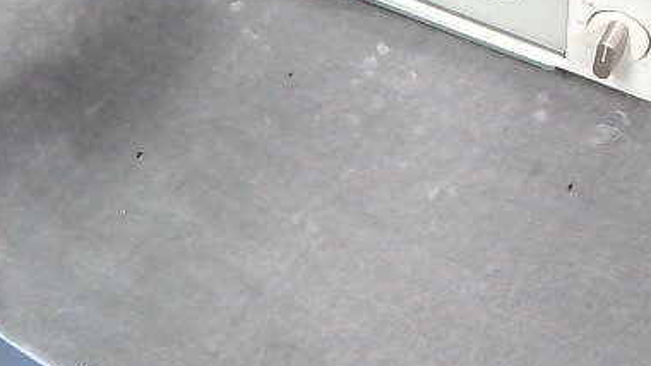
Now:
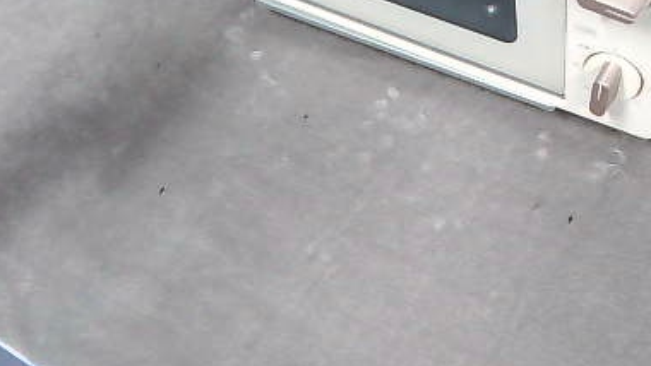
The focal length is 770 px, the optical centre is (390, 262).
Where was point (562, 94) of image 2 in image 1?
[564, 53]
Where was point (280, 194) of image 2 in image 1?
[264, 159]
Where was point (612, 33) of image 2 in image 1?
out of view
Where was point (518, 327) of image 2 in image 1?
[514, 302]
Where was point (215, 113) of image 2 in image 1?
[193, 71]
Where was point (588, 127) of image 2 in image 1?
[589, 87]
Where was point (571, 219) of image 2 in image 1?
[571, 187]
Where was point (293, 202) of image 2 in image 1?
[278, 168]
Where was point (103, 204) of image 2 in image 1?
[78, 169]
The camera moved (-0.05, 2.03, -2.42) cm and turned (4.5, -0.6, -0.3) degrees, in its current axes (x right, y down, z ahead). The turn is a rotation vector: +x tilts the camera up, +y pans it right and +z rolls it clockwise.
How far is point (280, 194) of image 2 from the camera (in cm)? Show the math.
Same point in image 1: (264, 159)
Lens distortion: small
Without the rotation = (264, 159) rotated by (-4.5, 0.6, 0.3) degrees = (274, 220)
Shift in y = 220 − 194 = 26 px
Pixels from centre = 220 − 262 = -42 px
Depth = (focal length × move down − pixels from centre × move ahead) ÷ shift = (770 × 2.03 − (-42) × (-2.42)) ÷ 26 = (1563.1 − 101.64) ÷ 26 = 1461.46 ÷ 26 = 56.2 cm
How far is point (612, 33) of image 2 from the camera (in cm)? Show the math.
Same point in image 1: out of view, so can't triangulate
Depth ≈ 42.8 cm
